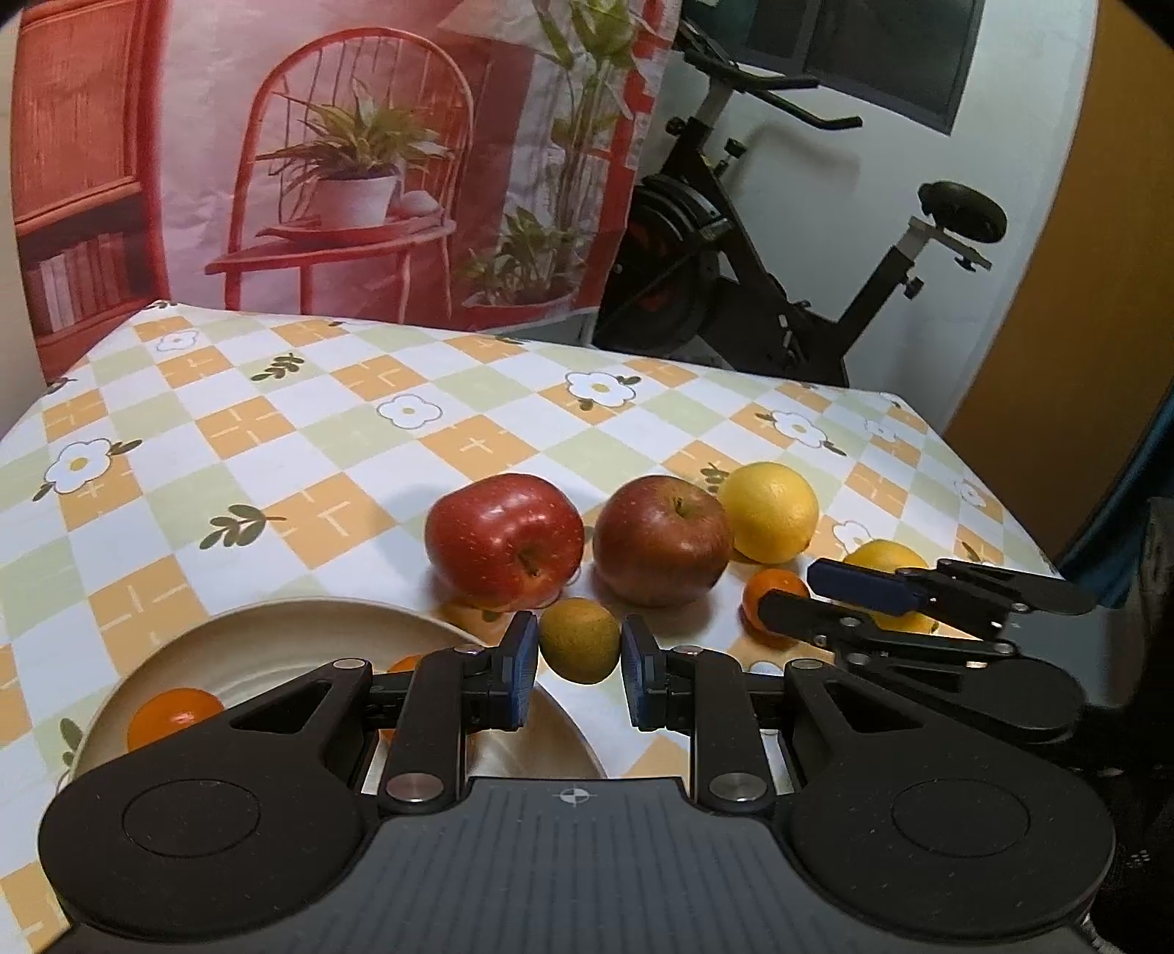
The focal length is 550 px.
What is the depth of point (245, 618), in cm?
18.4
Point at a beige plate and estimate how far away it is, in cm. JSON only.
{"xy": [242, 654], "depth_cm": 18.3}
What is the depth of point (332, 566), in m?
0.247
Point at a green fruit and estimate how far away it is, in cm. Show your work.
Position in the image: (577, 630)
Edge pixels: (579, 597), (579, 682)
Apparent size = 682 - 597 = 85 px
Actual size: about 2.3 cm
Distance = focal length * actual size / apparent size = 550 * 2.3 / 85 = 14.9 cm
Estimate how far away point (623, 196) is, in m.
1.163
